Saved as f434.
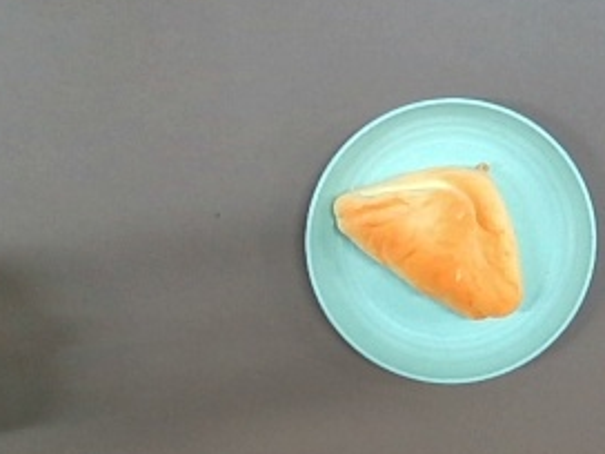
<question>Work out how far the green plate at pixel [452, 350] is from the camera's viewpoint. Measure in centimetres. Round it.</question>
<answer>about 61 centimetres</answer>
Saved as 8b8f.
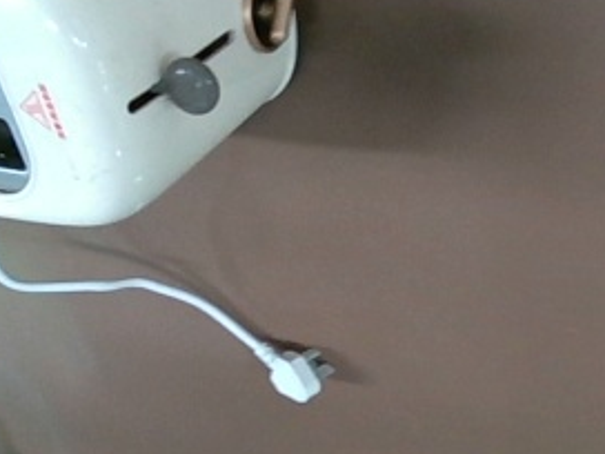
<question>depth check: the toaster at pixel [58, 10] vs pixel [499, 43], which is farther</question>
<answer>pixel [499, 43]</answer>
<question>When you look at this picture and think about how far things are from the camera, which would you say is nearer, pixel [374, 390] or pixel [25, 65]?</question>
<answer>pixel [25, 65]</answer>
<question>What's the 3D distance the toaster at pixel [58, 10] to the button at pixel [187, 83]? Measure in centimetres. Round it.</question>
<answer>about 5 centimetres</answer>
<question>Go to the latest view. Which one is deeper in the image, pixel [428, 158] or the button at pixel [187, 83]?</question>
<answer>pixel [428, 158]</answer>
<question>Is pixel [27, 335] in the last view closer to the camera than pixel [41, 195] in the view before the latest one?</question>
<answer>nope</answer>
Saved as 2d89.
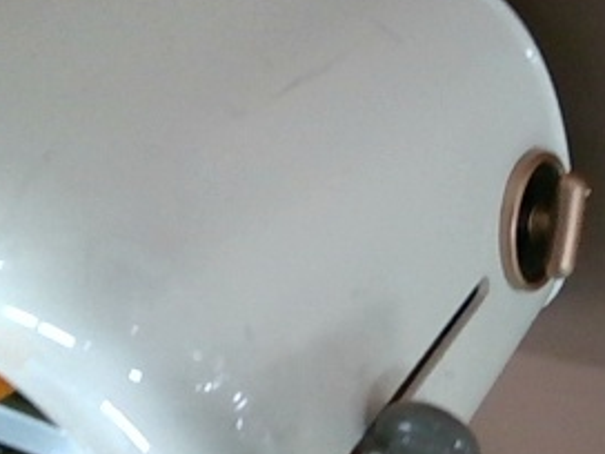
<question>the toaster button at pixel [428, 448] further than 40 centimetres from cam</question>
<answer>nope</answer>
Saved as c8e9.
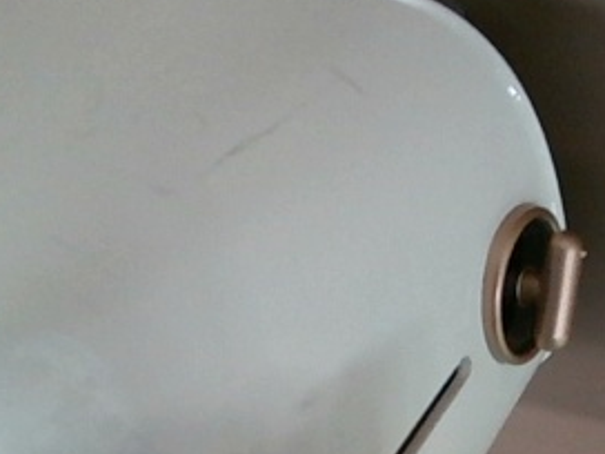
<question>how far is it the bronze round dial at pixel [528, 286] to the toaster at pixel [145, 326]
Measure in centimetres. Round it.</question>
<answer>about 10 centimetres</answer>
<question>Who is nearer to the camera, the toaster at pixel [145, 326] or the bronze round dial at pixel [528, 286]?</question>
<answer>the toaster</answer>
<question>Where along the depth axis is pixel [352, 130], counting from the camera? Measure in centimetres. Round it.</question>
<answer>about 18 centimetres</answer>
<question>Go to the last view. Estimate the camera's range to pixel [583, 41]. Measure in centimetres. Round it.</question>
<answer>about 21 centimetres</answer>
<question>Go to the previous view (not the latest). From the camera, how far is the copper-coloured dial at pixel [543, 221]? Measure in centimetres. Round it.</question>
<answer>about 23 centimetres</answer>
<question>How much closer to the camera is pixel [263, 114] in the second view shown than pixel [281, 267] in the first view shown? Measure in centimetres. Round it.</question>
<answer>9 centimetres</answer>
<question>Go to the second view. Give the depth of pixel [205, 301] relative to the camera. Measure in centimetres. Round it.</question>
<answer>about 65 centimetres</answer>
